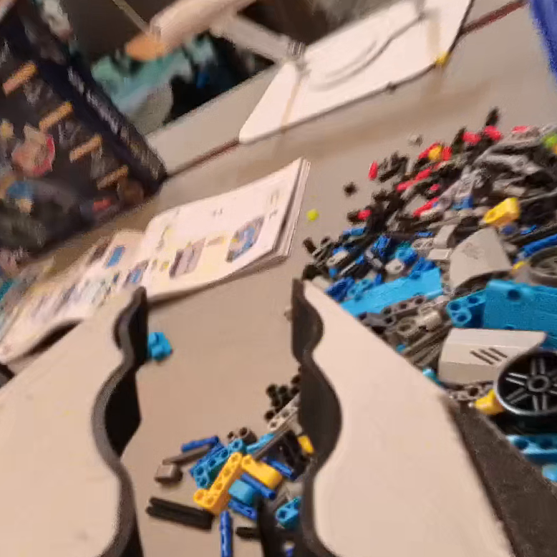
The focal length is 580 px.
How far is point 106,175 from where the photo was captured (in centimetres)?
64.4

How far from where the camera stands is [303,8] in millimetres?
2617

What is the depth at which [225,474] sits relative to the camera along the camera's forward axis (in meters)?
0.276

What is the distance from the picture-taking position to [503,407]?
0.222 m

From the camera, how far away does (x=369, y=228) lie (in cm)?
37.3

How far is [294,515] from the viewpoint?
9.34 inches

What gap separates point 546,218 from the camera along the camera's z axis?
29.3 centimetres

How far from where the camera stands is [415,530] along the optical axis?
7.2 cm
